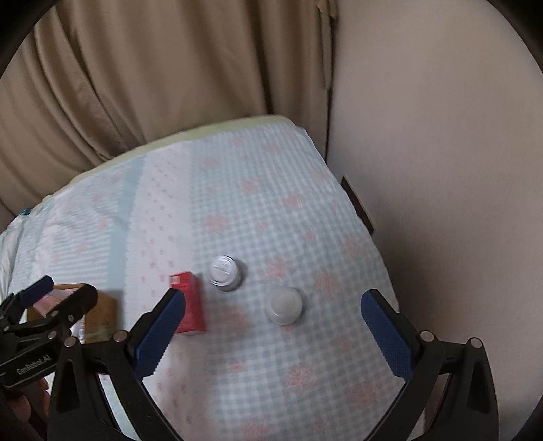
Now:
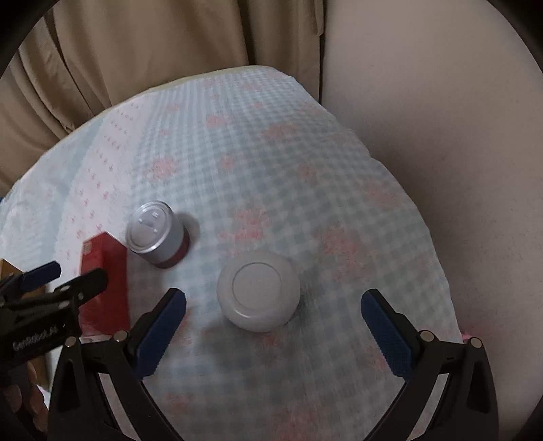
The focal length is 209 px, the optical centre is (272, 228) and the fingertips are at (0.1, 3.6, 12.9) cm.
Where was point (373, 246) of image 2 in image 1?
[344, 282]
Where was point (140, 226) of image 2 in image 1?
[216, 270]
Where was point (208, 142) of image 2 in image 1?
[246, 207]
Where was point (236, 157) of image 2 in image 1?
[267, 222]
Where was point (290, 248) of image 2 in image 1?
[299, 282]
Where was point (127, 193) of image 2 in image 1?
[190, 239]
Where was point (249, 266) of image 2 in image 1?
[280, 293]
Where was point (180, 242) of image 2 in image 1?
[239, 279]
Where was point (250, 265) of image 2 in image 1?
[280, 292]
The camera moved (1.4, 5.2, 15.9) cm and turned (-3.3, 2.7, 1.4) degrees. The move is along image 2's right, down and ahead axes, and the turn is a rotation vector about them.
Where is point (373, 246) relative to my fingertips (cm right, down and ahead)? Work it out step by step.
In image 1: (344, 282)
Lens distortion: small
Corrected for the turn = (344, 282) rotated by (3.3, -2.7, -1.4) degrees = (333, 267)
Shift in x = 333 - 373 = -40 px
Pixels from centre = 333 - 272 = 61 px
Depth = (focal length × move right - pixels from centre × move ahead) / shift = (209 × 1.4 - 61 × 15.9) / (-40) = (292.6 - 969.9) / (-40) = -677.3 / (-40) = 16.9 cm
Right of the camera ≈ 9.0 cm
Down from the camera ≈ 1.6 cm
Offset = (right, down, depth) - fingertips = (9.0, 1.6, 16.9) - (0.1, 3.6, 12.9) = (8.9, -2.0, 4.0) cm
Between the fingers? no
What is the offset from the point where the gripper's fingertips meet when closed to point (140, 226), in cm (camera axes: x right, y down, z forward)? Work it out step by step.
In image 1: (216, 270)
Lens distortion: too large to triangulate
Depth ≈ 15.5 cm
Right of the camera ≈ -11.4 cm
Down from the camera ≈ -0.1 cm
Offset = (right, down, depth) - fingertips = (-11.4, -0.1, 15.5) - (0.1, 3.6, 12.9) = (-11.5, -3.7, 2.6) cm
Between the fingers? no
